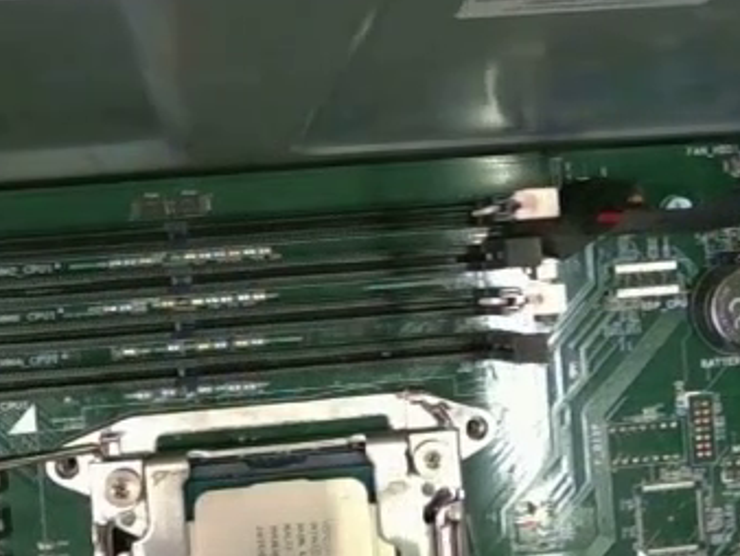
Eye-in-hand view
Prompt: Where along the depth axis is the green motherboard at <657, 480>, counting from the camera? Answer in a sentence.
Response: Measured from the camera, the green motherboard at <657, 480> is 21.4 cm away.

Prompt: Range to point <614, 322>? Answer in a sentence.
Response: The distance from the camera to point <614, 322> is 21.3 cm.

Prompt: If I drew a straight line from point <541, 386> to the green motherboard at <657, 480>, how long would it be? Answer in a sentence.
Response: The real-world distance between point <541, 386> and the green motherboard at <657, 480> is approximately 3.6 cm.

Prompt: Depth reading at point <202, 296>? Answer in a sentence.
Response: From the viewpoint of this photo, point <202, 296> is 19.3 cm away.

